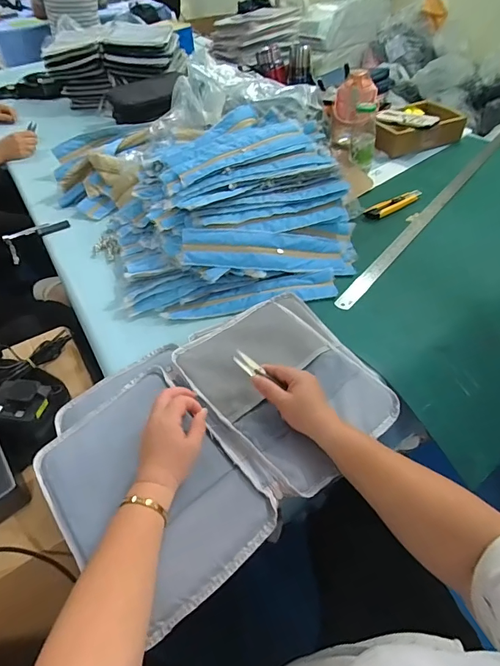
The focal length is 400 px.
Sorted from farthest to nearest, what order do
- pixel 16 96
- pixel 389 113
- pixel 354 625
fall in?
pixel 16 96, pixel 389 113, pixel 354 625

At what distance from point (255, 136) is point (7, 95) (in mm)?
1410

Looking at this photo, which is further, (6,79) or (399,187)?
(6,79)

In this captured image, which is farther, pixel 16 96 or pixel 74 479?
pixel 16 96

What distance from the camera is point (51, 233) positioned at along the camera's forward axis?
978 mm

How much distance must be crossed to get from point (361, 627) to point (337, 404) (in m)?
0.380

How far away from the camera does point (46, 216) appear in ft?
3.383

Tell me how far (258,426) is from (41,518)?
322 millimetres

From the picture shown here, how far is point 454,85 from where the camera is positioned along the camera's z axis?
231.6cm

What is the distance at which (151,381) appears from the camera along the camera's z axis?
59.8 centimetres

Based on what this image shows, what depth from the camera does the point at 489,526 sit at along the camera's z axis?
389 millimetres

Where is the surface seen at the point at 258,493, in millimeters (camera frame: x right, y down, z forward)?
(11, 193, 484)

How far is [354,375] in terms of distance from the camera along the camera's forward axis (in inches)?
23.70

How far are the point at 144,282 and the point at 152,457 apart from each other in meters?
0.383

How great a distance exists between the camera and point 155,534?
424mm

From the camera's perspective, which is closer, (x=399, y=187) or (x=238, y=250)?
(x=238, y=250)

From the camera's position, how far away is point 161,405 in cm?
50.6

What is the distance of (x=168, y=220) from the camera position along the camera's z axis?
781 millimetres

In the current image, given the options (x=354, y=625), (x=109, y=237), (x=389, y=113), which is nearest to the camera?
(x=354, y=625)

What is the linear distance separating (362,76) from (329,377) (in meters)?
0.856

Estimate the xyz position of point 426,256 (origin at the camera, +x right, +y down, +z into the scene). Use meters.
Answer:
(0.524, -0.228, 1.197)

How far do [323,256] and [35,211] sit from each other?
2.523 ft

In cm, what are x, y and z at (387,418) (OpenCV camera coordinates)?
(18.9, 11.8, 55.4)
